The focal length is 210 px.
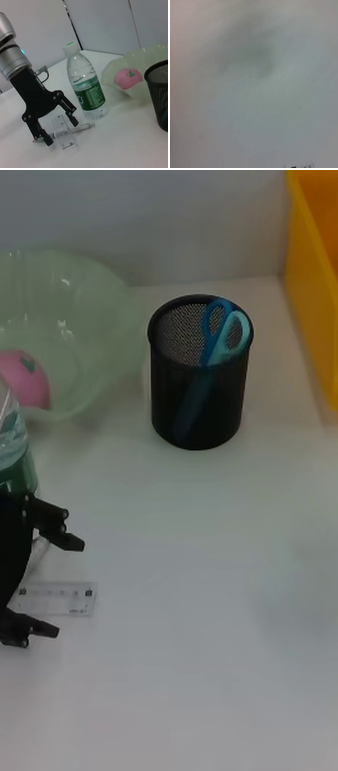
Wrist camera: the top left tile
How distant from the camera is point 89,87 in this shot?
1.447ft

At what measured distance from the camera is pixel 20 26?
0.872m

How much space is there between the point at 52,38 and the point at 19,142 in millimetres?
548

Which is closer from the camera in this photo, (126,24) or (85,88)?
(85,88)

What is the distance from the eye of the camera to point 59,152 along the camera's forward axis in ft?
1.414

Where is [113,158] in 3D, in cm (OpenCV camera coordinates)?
(5.1, 12.8, 36.4)

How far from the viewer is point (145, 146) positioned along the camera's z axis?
36.2cm

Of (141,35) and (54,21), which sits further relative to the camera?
(54,21)

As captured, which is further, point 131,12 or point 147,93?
point 131,12

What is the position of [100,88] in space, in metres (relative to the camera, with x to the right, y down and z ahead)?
(0.037, 0.009, 0.466)

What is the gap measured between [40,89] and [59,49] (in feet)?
1.973

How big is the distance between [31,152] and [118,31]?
0.470 m

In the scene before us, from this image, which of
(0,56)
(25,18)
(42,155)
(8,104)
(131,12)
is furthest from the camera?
(25,18)

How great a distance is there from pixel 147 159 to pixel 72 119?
6.69 inches

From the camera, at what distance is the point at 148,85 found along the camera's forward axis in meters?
0.355

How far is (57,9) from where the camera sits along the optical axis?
0.921m

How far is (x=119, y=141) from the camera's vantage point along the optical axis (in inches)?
15.58

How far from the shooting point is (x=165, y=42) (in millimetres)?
567

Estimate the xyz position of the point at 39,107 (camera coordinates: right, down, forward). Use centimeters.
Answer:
(-8.2, 4.5, 39.7)

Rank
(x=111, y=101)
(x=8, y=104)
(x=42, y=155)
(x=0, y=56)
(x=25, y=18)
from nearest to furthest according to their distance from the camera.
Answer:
(x=0, y=56), (x=42, y=155), (x=111, y=101), (x=8, y=104), (x=25, y=18)

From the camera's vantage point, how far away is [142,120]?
422mm

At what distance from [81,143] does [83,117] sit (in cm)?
8.8

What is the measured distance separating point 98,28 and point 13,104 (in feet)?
1.363
